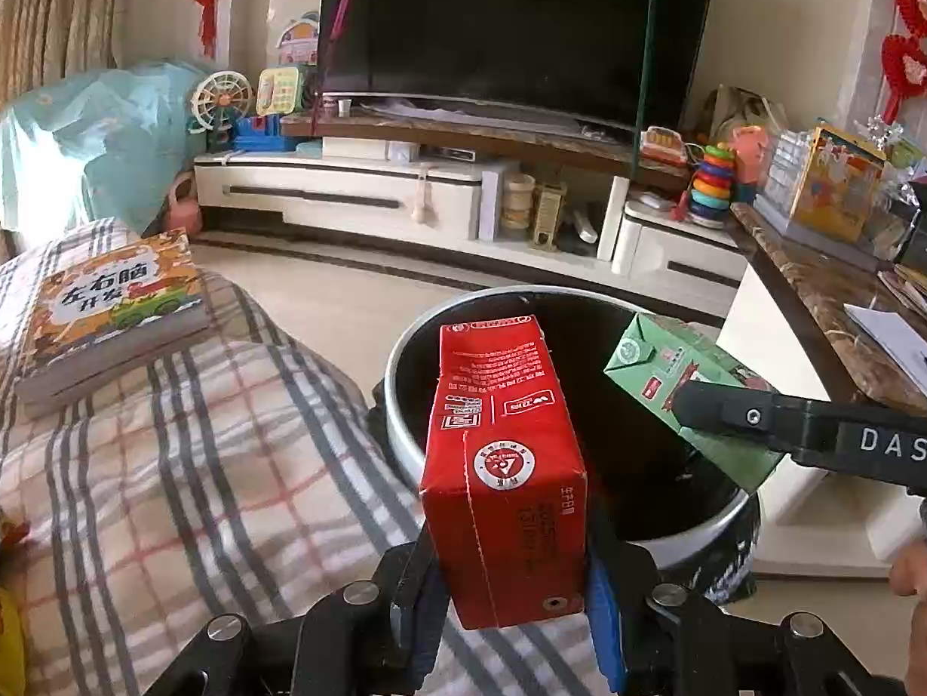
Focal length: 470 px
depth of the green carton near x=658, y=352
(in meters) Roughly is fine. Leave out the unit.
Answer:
0.18
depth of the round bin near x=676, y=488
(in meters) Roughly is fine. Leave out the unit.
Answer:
0.28
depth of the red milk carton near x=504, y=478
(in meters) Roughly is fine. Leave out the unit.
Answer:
0.09
